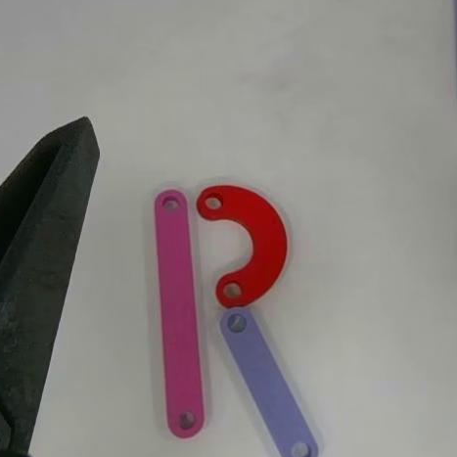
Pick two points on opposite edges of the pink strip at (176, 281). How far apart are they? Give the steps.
Actual span ≈ 12.9 cm
Opposite edges: (171, 190), (186, 437)
Span in pixels = √((186 - 171)² + (437 - 190)²) = 247 px
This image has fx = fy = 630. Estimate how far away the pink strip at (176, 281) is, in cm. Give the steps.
Distance = focal length · actual span / span in pixels = 630 · 12.9 / 247 = 32.9 cm
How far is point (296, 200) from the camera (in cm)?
36.9
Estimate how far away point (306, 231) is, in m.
0.362
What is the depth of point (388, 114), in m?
0.401
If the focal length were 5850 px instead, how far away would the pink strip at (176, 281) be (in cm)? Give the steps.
Distance = focal length · actual span / span in pixels = 5850 · 12.9 / 247 = 305.5 cm
